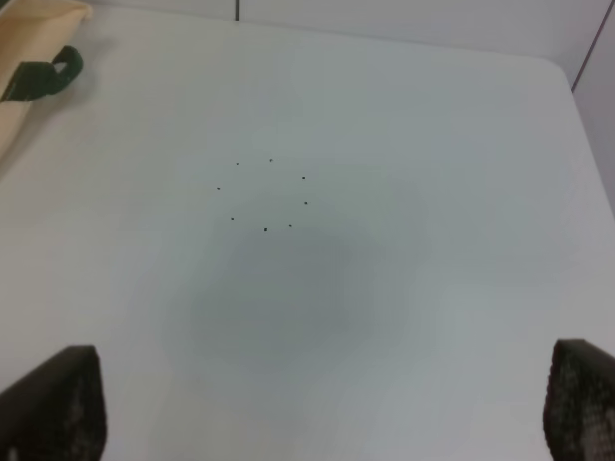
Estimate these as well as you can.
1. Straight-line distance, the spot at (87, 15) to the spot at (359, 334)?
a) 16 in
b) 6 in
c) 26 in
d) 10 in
a
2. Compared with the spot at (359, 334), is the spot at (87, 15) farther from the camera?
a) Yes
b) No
a
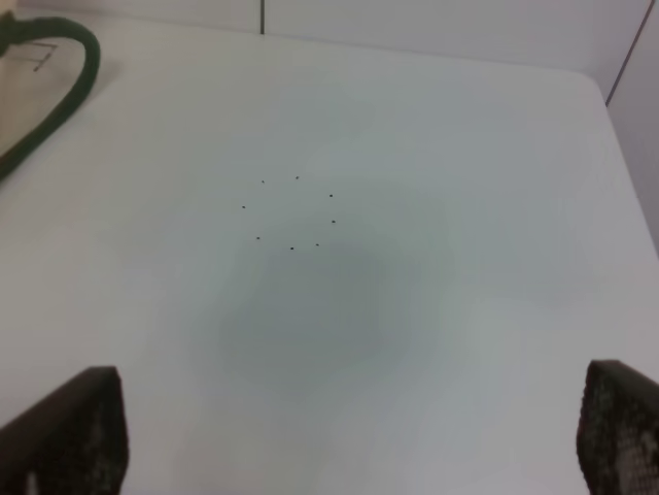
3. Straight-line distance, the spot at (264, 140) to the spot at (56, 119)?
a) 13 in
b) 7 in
b
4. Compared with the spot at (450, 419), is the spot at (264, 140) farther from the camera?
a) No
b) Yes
b
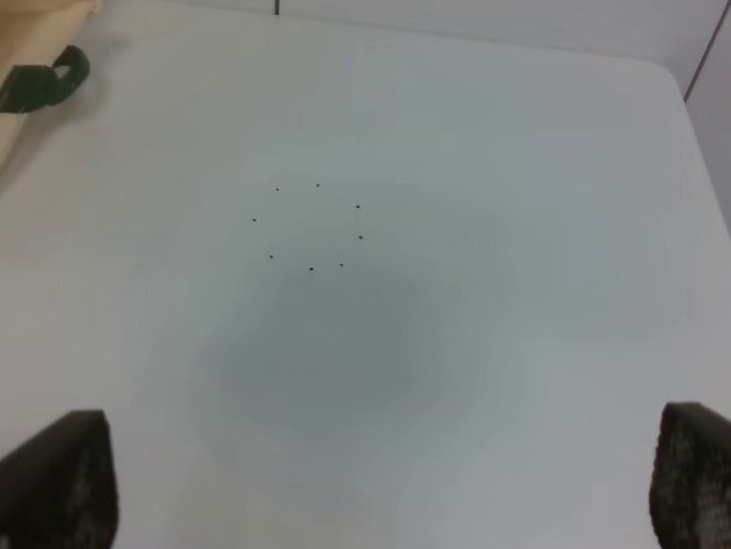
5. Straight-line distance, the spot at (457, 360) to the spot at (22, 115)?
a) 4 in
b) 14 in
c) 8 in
b
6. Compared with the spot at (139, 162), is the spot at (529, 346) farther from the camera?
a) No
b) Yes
a
